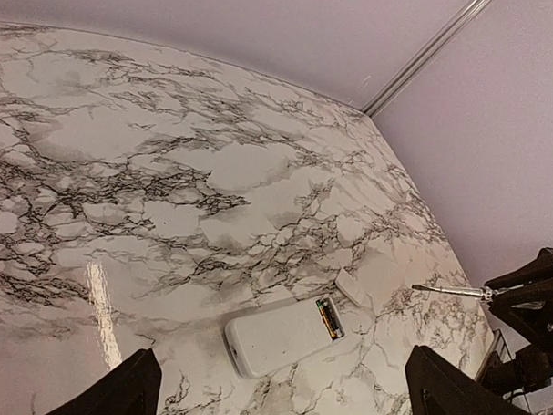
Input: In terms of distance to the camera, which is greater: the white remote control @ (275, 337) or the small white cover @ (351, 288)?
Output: small white cover
